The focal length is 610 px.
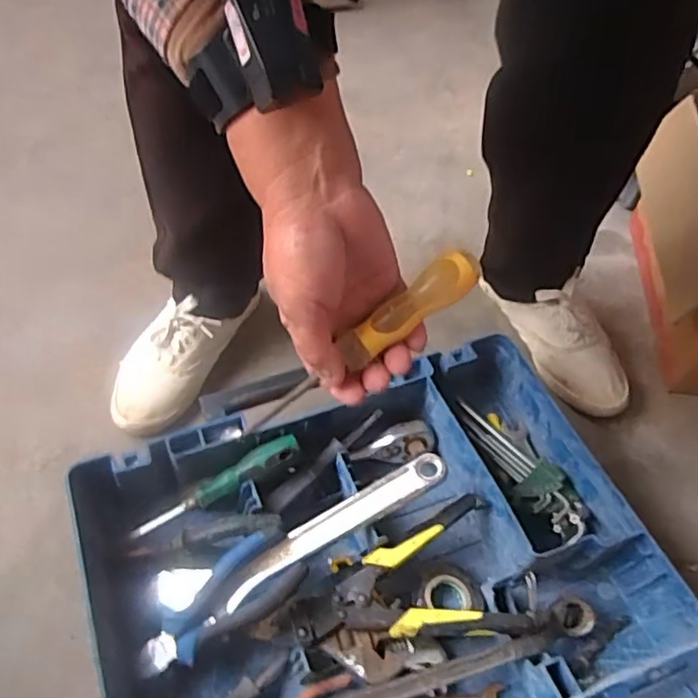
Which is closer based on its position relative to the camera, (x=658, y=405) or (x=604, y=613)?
(x=604, y=613)

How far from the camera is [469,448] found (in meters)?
0.58

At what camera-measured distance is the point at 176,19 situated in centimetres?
31.7

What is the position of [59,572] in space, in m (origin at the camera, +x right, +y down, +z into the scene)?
(-0.279, 0.216, 0.559)

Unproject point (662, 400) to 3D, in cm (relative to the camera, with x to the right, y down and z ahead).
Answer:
(35.4, 6.0, 73.5)

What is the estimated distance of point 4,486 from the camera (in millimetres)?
604

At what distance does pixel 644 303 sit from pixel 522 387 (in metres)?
0.28

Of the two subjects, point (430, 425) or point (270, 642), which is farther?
point (430, 425)

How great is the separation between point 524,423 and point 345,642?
0.961 ft

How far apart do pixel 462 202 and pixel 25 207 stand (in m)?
0.64

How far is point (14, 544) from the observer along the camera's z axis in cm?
57.4

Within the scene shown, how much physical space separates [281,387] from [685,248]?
0.46 metres

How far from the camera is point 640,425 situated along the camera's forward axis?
71.2cm

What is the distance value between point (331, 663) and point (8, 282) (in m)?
0.61

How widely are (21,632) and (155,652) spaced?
0.15m

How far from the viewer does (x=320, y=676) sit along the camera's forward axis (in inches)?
20.12

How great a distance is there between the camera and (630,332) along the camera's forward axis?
79.5 centimetres

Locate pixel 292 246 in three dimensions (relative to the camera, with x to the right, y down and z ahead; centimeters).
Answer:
(-3.1, -5.5, 33.3)

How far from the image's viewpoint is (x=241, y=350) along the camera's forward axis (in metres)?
0.75

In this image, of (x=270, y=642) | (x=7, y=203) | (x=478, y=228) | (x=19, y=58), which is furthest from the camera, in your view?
(x=19, y=58)

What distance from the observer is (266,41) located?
0.28 meters

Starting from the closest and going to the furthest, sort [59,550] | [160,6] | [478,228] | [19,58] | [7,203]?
[160,6] → [59,550] → [7,203] → [478,228] → [19,58]

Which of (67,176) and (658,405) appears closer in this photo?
(658,405)
